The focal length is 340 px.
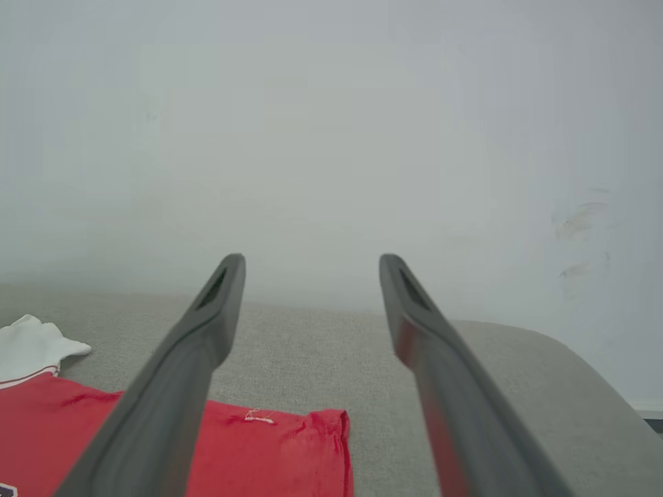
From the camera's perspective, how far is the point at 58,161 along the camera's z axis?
23.11 inches

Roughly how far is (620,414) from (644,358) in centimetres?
45.5

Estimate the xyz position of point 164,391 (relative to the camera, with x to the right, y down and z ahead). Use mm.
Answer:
(-33, 28, 65)

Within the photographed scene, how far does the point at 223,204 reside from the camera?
600 mm

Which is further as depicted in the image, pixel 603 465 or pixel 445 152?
pixel 445 152

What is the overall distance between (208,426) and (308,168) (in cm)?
41.8

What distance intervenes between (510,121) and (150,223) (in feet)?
2.112

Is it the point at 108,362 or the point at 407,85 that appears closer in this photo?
the point at 108,362

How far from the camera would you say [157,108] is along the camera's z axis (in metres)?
0.549

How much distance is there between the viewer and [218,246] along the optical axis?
627 millimetres

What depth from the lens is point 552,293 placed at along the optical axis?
0.633 meters

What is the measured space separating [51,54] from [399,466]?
774mm

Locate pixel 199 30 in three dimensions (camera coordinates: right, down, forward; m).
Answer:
(-0.206, -0.343, 0.509)

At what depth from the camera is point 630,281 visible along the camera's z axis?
2.035 ft

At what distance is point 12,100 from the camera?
1.809ft

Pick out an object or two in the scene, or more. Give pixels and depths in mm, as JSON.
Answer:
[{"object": "pale wall", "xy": [308, 124], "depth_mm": 550}, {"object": "garment", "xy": [39, 422], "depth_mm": 261}]

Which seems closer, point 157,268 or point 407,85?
point 407,85

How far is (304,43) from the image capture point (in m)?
0.512
